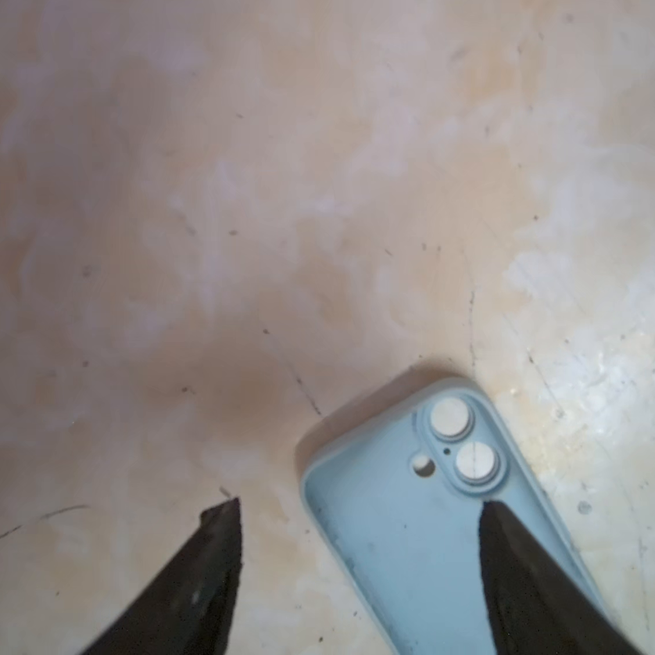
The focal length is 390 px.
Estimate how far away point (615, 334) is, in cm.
13.2
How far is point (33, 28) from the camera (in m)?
0.14
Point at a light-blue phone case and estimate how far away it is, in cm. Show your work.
Position in the image: (396, 520)
Edges: (358, 591), (538, 486)
Size in the image = √((538 - 358)² + (591 - 486)²) = 208 px
Actual size ≈ 7.8 cm
Depth = focal length × actual size / size in the image = 390 × 7.8 / 208 = 14.6 cm
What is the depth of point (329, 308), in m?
0.14
